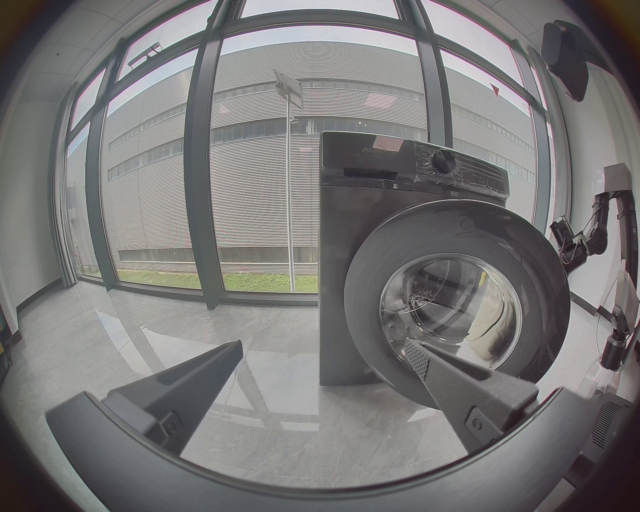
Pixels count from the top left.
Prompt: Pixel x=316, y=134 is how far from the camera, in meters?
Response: 0.864 m

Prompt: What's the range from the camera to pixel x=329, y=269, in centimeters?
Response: 41.5 cm

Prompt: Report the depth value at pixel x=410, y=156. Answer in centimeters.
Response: 32.6 cm

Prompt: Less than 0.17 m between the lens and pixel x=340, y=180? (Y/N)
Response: N

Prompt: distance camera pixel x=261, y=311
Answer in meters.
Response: 1.072 m

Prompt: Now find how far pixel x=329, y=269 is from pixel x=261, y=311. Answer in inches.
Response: 33.0 in

